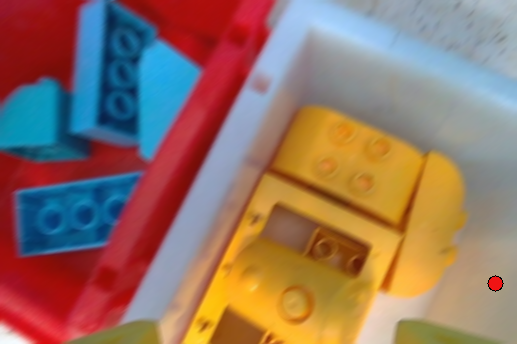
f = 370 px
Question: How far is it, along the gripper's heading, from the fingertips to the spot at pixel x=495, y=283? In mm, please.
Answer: 39mm

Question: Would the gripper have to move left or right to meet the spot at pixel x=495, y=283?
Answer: right

